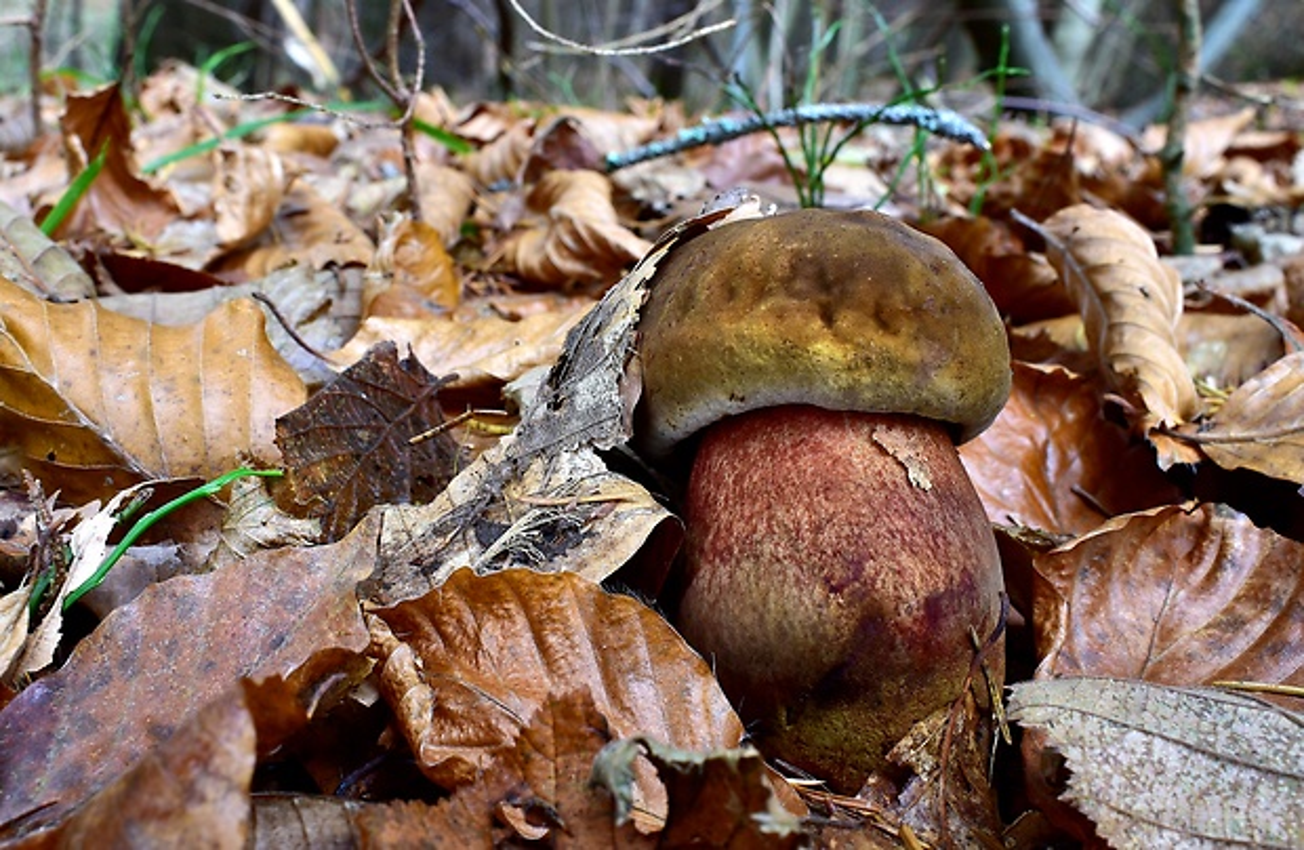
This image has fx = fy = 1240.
Check if the twig located at x=804, y=116 is closer to camera than the bolete mushroom located at x=829, y=472. Answer in JSON.
Answer:
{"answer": false}
Check if the mushroom cap located at x=817, y=329 is closer to camera than the surface at x=1092, y=287. Answer in JSON.
Answer:
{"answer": true}
Check if the dry brown leaf located at x=537, y=659 is closer to camera than the pale dried leaf located at x=547, y=459. Answer in JSON.
Answer:
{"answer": true}
Looking at this photo, what's the depth of the mushroom stem, in mm? Answer in JSON.
Answer:
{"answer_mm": 193}
Please tell me the depth of the surface at x=947, y=495 as seen from the camera. Give it in mm. Answer in JSON.
Answer:
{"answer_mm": 205}
